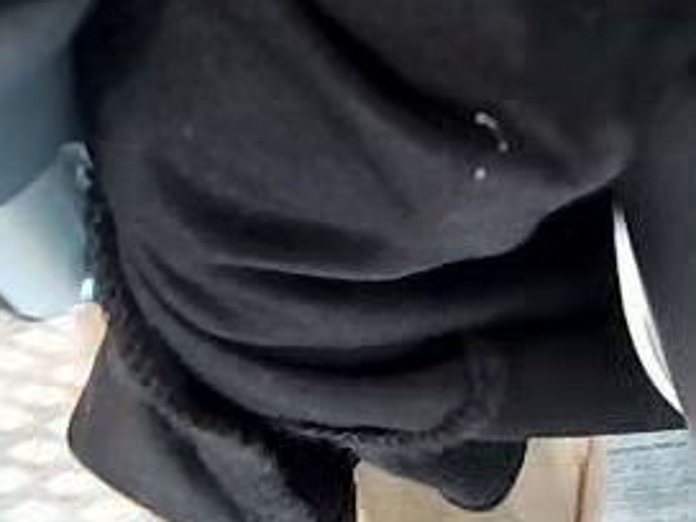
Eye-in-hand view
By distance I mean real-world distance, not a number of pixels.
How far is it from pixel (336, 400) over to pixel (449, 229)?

about 2.8 cm

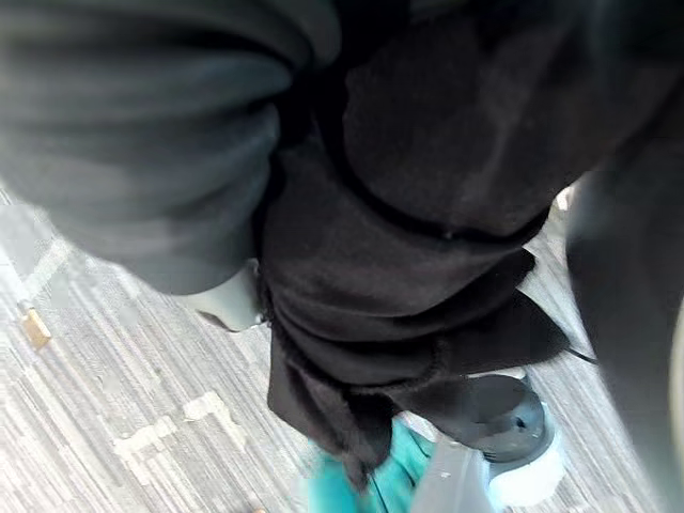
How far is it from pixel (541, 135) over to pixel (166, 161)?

about 9.0 cm

